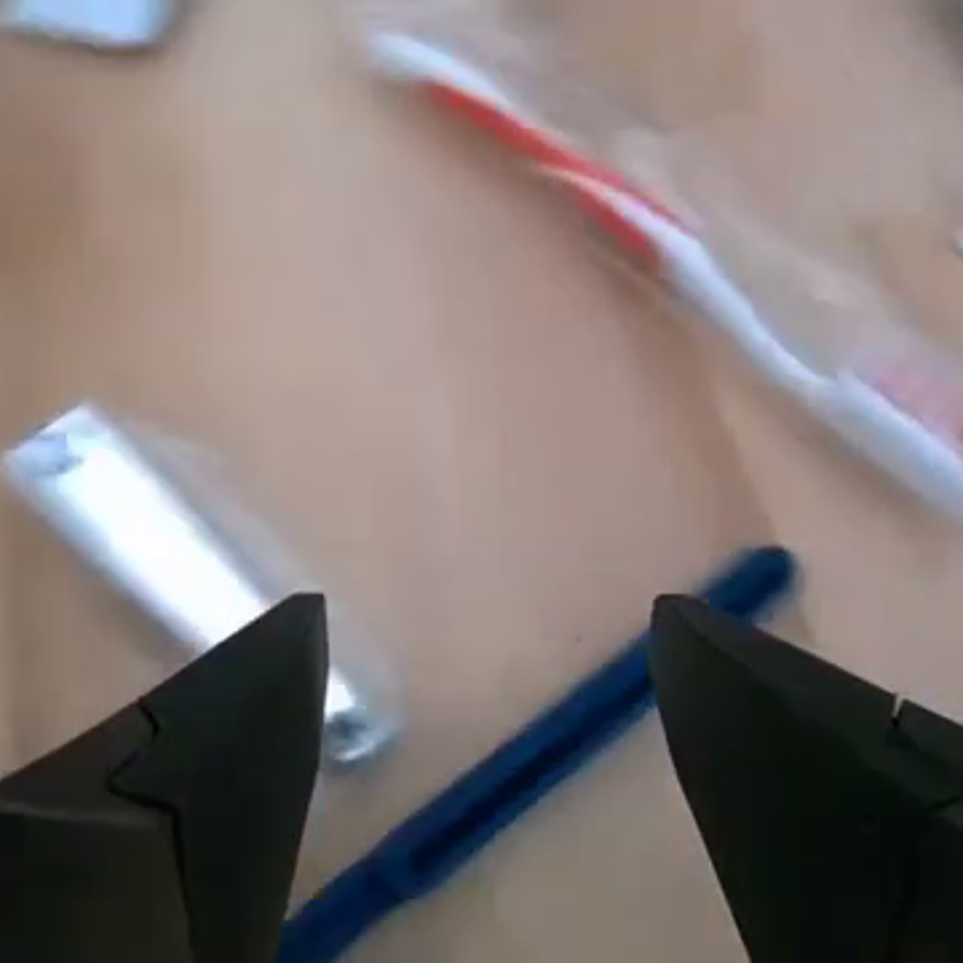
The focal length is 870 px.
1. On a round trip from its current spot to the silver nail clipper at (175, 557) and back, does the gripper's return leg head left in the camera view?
no
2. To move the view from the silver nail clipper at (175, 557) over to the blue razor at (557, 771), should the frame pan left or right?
right
